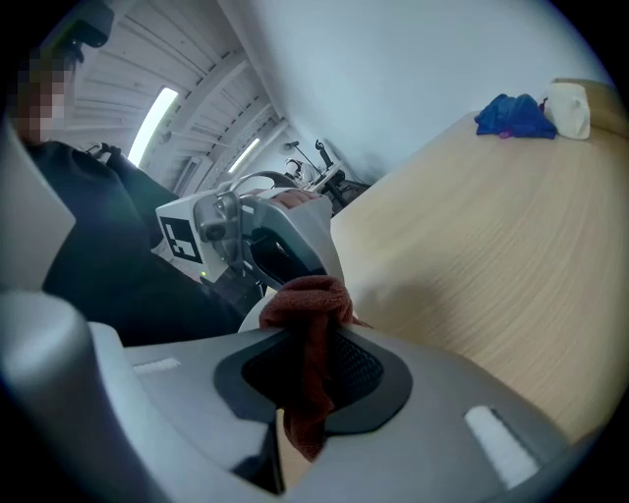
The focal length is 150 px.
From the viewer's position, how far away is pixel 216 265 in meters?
0.150

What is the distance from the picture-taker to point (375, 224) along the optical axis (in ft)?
0.977

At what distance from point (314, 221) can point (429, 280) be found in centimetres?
14.9

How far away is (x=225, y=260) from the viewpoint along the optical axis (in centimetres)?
15.4

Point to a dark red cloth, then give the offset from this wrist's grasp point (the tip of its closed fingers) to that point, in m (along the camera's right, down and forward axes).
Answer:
(307, 305), offset (0.001, -0.015, -0.008)

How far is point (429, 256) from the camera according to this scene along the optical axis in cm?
16.6

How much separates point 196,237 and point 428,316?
24.6 cm

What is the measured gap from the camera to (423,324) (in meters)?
0.122

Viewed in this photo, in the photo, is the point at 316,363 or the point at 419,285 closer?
the point at 316,363

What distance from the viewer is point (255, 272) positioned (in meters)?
0.157

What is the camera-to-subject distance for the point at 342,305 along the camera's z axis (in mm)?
99

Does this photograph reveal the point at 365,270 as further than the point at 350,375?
Yes

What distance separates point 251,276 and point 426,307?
19.9 centimetres

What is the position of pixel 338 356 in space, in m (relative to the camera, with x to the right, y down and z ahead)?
(0.016, 0.078, 0.094)

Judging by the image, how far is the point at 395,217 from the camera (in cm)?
26.5

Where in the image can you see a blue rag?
[511, 116]

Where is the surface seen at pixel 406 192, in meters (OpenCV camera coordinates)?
(0.204, -0.129, 0.293)

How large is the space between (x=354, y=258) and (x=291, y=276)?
6.16 inches

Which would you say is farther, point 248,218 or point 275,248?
point 275,248
